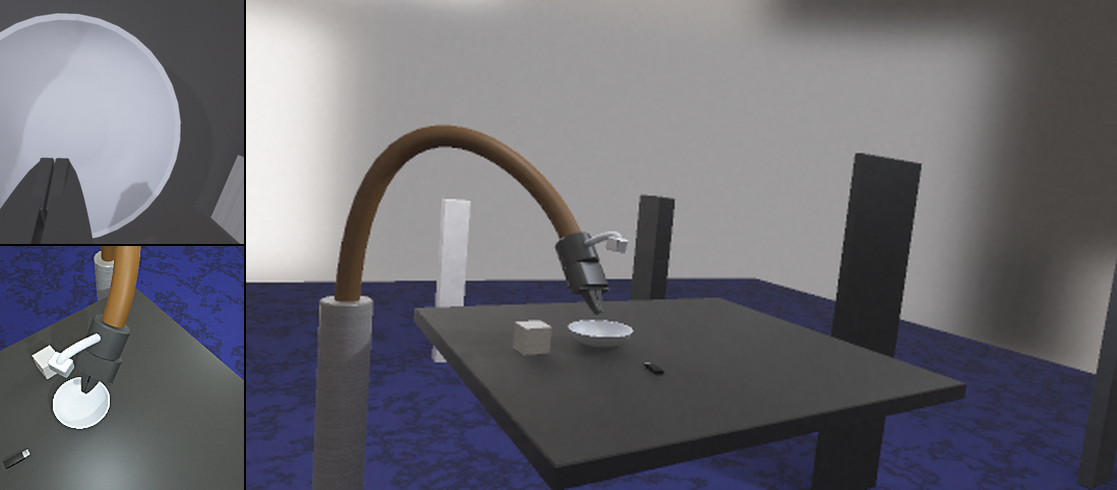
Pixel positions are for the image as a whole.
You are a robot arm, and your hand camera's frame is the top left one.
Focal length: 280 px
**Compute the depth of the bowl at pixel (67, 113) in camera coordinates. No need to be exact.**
17 centimeters

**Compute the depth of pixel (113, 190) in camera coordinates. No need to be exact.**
17 centimeters

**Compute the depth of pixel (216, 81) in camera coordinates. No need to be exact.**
18 centimeters

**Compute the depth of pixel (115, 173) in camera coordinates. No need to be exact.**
17 centimeters

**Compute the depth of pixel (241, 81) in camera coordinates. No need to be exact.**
19 centimeters

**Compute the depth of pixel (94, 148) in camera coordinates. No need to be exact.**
17 centimeters

